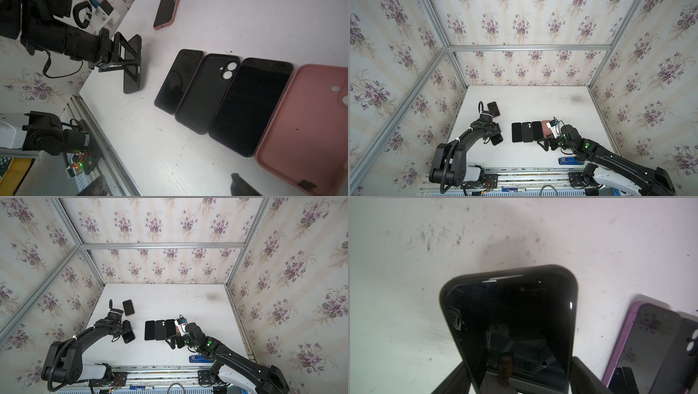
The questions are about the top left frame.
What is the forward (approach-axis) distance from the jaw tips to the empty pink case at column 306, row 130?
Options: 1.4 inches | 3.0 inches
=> 3.0 inches
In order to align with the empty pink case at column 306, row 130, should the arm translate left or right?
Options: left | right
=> right
